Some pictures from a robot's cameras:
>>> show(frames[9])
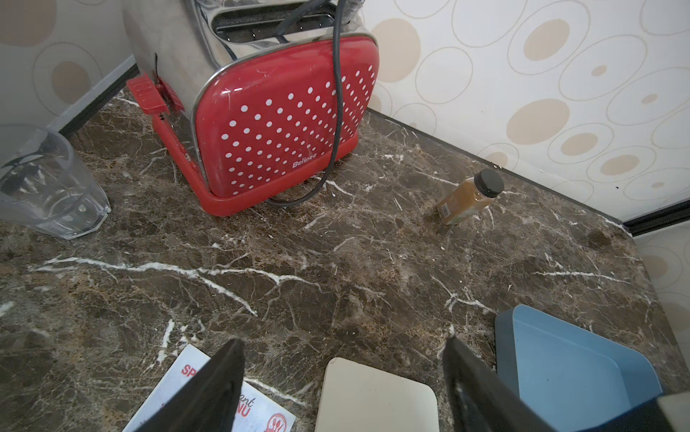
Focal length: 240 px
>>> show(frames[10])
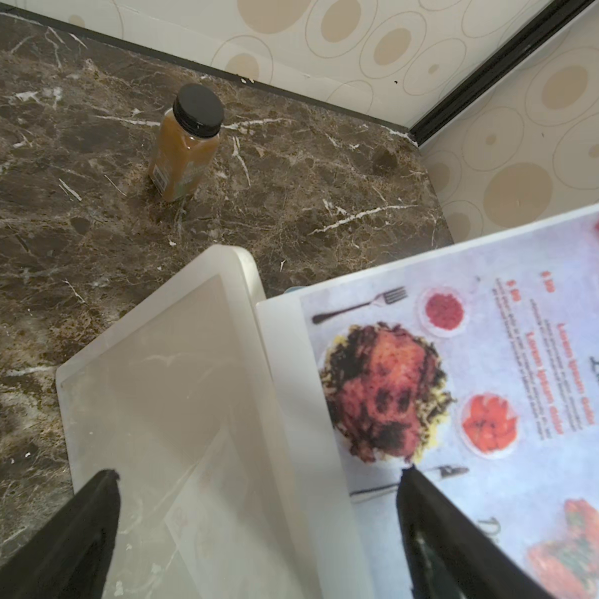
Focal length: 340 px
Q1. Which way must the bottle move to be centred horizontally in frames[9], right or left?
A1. Left.

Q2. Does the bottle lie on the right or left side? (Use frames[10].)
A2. Left.

